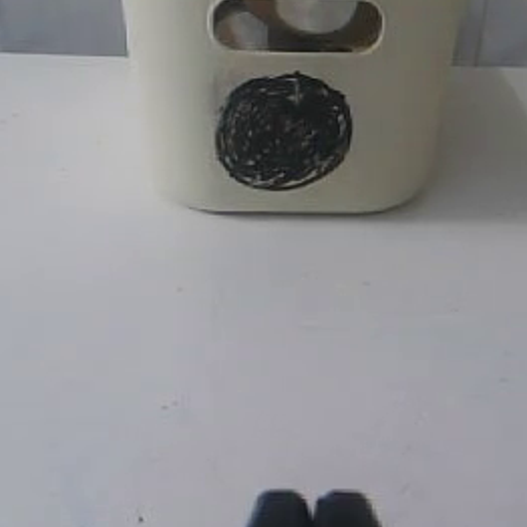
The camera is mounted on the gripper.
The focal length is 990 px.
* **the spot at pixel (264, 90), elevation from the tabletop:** 7.5 centimetres.
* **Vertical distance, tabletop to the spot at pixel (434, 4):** 11.7 centimetres.
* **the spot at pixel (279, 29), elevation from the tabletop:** 10.1 centimetres.
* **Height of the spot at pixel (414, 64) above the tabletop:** 8.7 centimetres.
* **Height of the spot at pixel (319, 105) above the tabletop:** 6.8 centimetres.
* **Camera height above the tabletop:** 25.5 centimetres.
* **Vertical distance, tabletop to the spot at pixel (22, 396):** 0.0 centimetres.
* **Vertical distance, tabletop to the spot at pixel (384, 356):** 0.0 centimetres.
